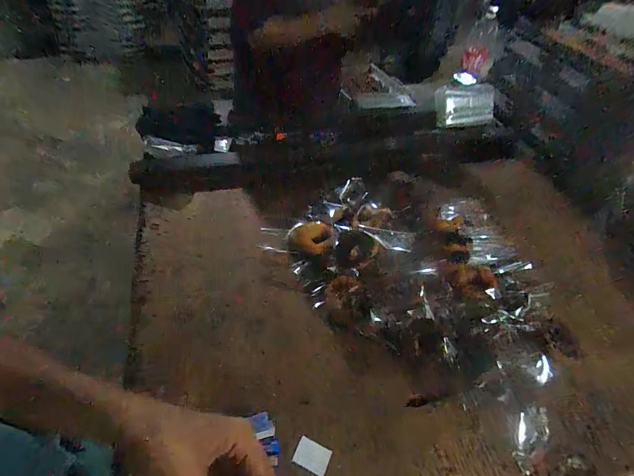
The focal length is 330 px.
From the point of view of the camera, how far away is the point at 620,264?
76.6 centimetres

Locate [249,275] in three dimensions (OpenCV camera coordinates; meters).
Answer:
(-0.143, 0.079, 0.698)

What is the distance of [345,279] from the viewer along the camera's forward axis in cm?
67.4

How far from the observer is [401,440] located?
0.543 metres

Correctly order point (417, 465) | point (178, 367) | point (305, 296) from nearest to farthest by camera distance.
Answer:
point (417, 465)
point (178, 367)
point (305, 296)

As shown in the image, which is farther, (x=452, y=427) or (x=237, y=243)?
(x=237, y=243)

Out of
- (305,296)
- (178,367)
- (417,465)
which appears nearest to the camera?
(417,465)

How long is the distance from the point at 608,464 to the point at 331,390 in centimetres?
44.5

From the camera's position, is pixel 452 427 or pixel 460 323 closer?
pixel 452 427

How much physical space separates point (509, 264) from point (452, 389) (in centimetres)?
31.0

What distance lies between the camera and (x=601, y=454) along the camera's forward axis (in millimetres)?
541

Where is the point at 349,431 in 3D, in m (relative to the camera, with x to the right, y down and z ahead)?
(0.053, 0.320, 0.549)

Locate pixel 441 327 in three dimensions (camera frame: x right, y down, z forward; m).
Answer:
(0.234, 0.168, 0.629)

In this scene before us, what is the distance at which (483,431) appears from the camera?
551mm

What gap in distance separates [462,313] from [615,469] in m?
0.310

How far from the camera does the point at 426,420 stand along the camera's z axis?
1.837 ft

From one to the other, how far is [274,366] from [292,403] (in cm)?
7.2

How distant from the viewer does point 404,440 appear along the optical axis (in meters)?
0.543

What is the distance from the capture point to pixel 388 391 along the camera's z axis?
586 mm

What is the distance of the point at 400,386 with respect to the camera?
0.590 metres

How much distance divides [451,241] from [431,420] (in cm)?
33.2

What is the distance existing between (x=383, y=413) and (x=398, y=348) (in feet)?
0.373
